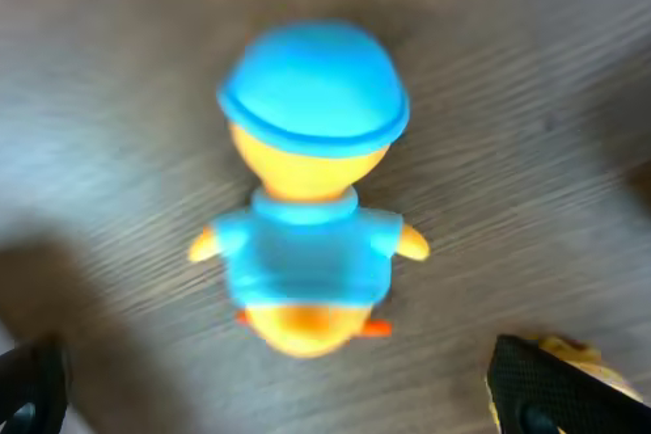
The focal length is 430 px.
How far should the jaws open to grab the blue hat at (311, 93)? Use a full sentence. The real width of the blue hat at (311, 93) is roughly 5.0cm.
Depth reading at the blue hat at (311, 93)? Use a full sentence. The distance between the camera and the blue hat at (311, 93) comes out to 10.8cm.
